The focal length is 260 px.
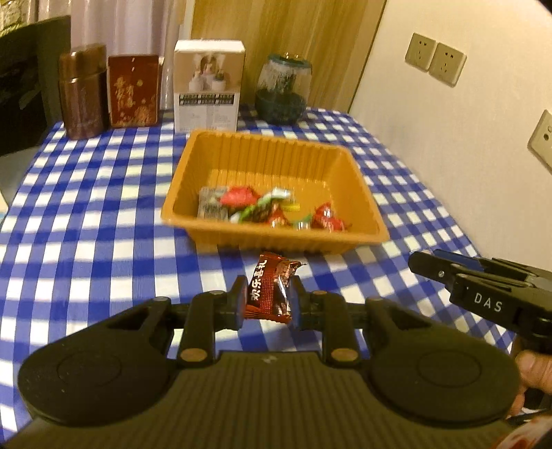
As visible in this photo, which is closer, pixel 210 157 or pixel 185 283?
pixel 185 283

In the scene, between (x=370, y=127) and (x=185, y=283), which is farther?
(x=370, y=127)

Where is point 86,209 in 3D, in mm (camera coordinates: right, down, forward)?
(-275, -14, 317)

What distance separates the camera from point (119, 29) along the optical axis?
0.910 m

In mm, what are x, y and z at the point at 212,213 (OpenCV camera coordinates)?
(-73, -6, 332)

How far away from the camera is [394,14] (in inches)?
19.06

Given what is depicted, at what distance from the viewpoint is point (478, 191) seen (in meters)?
0.410

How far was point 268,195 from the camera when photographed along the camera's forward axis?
376mm

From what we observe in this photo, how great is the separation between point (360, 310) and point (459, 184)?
54.5 cm

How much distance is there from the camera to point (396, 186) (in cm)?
51.7

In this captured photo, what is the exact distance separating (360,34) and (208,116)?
1.660ft

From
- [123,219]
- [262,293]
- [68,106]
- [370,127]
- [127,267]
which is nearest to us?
[262,293]

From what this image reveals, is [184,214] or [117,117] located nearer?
[184,214]

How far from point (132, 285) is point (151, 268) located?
32 mm

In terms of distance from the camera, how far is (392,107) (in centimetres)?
60.5

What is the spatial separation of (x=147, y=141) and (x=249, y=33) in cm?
35.3

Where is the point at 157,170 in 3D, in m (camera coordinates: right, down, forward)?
(-0.192, -0.082, 0.410)

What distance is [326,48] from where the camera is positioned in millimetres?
584

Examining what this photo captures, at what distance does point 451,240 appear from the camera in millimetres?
426

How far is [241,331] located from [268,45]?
0.620m

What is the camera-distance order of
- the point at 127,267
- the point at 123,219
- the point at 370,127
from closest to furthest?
the point at 127,267 < the point at 123,219 < the point at 370,127

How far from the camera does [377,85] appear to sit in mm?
634

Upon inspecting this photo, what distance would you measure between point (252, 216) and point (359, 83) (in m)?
0.639
